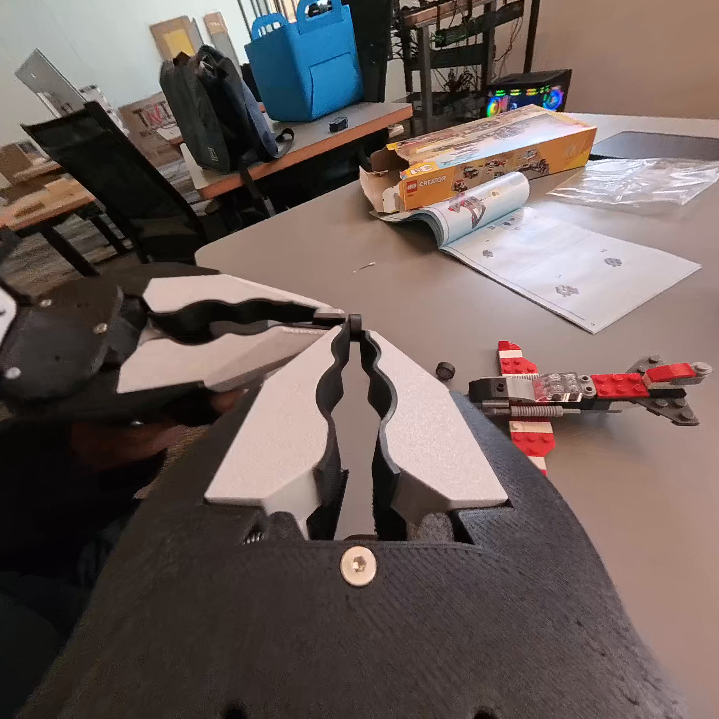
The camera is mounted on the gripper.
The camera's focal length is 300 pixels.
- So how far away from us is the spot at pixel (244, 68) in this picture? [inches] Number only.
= 99.2
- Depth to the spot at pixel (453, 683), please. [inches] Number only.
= 1.6
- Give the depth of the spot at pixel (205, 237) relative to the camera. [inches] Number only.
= 50.8
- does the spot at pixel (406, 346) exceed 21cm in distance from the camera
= yes
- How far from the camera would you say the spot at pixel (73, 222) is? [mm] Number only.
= 4243
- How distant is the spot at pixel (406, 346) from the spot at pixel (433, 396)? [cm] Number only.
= 18.8
